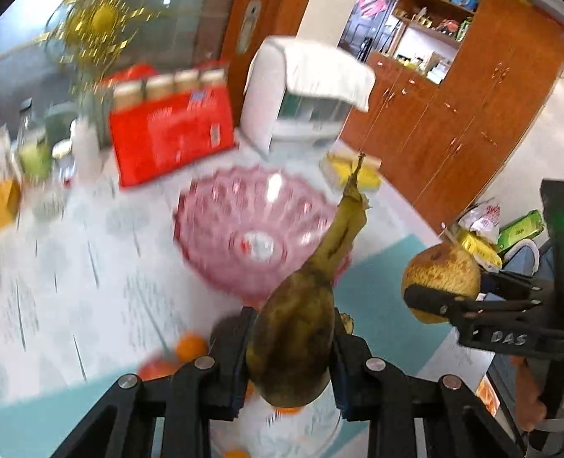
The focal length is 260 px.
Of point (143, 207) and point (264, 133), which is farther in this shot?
point (264, 133)

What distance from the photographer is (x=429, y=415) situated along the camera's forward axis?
0.182 ft

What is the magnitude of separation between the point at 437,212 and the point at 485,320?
6.434ft

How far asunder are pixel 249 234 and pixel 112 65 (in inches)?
19.88

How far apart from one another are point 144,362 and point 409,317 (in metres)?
0.44

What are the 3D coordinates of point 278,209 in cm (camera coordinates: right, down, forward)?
(-0.7, -3.6, 48.6)

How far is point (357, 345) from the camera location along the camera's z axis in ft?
0.28

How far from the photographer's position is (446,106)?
142.8 cm

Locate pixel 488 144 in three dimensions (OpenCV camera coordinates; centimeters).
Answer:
(137.9, -60.7, 126.0)

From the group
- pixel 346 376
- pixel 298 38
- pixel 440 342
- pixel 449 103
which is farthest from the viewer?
pixel 449 103

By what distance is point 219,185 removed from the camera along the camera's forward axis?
0.44m

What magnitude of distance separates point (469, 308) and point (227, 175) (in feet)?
1.37

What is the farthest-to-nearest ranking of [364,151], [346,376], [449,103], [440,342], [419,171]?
[364,151]
[419,171]
[449,103]
[440,342]
[346,376]

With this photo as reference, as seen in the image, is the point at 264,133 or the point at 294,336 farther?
the point at 264,133

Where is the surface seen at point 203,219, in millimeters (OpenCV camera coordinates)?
(-126, -17, 399)

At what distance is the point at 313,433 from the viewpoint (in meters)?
0.25

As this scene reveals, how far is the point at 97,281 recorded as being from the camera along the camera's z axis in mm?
311

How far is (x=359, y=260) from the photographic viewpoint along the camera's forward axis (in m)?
0.48

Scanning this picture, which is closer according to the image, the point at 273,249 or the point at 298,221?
the point at 273,249

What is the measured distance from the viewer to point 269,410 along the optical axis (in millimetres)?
265

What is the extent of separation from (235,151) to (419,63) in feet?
6.39

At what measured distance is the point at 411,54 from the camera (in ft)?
5.44

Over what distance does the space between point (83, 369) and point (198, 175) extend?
1.404 feet
